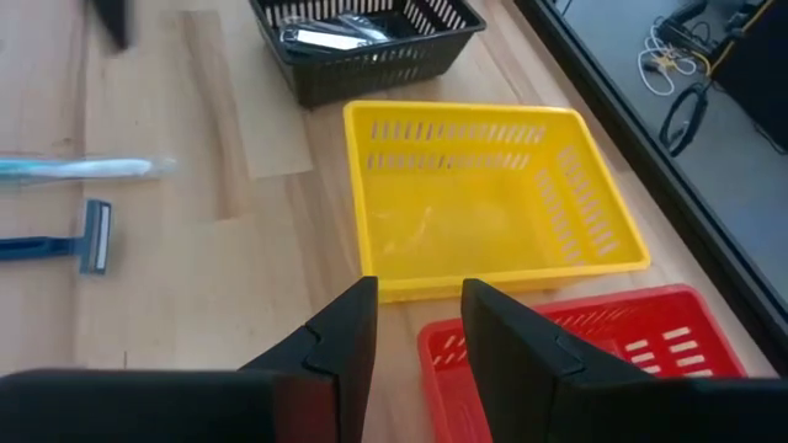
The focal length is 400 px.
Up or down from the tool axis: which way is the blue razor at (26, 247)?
down
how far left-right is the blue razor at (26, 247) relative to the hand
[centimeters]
20.0 centimeters to the left
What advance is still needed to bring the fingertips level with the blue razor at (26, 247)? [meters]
approx. 0.092 meters
